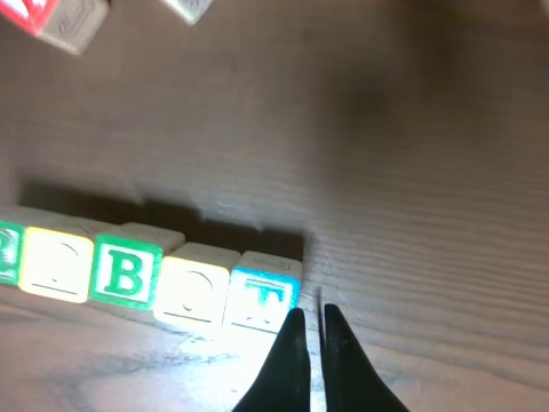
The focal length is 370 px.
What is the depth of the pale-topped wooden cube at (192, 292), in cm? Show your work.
Real size ≈ 3.8 cm
Edges: (184, 326), (204, 245)
Apparent size = √((204 - 184)² + (326 - 245)²) = 83 px
Depth = focal length × real size / apparent size = 370 × 3.8 / 83 = 16.9 cm
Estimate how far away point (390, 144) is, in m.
0.18
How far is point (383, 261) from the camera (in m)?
0.19
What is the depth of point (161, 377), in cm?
19.7
